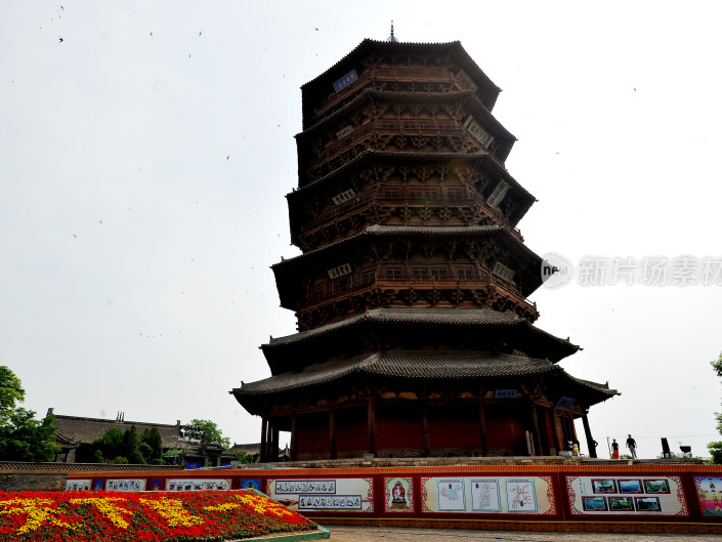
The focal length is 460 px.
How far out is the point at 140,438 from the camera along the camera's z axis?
2073 inches

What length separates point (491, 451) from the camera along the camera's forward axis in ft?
61.8

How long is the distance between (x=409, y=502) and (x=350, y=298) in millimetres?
10892

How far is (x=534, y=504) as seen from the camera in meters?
11.6

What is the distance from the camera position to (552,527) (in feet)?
36.9

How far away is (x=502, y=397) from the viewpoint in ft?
59.9

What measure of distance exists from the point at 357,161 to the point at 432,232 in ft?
19.8

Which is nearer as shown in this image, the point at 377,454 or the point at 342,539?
the point at 342,539

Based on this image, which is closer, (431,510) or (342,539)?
(342,539)

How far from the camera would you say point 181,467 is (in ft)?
164

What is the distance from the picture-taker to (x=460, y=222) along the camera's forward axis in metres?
23.9

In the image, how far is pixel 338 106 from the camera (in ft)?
98.6

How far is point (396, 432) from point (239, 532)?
10.7 m

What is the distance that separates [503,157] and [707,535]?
24696 mm

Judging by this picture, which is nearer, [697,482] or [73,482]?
[697,482]

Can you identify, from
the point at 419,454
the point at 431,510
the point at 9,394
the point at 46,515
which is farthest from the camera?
the point at 9,394

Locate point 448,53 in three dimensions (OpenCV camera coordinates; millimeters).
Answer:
(5543, -13814, 29082)

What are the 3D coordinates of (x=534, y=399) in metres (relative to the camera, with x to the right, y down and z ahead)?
(6.91, 5.09, 18.27)

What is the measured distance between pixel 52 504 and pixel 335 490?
26.1 ft

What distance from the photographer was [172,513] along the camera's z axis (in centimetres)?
889

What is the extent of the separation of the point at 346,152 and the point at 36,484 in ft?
111

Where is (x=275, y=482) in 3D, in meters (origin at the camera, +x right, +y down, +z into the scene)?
(-2.71, 6.74, 14.62)

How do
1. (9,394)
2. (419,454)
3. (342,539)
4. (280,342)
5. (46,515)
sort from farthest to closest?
(9,394) > (280,342) > (419,454) > (342,539) > (46,515)
